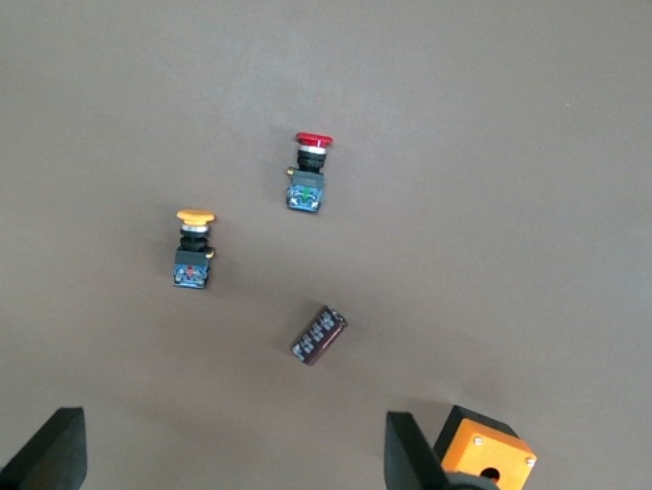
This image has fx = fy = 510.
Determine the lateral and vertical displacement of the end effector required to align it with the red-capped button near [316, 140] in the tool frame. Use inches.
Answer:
Right: 2.2 inches and up: 4.6 inches.
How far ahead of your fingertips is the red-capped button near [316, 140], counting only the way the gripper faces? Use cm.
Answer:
36.2 centimeters.
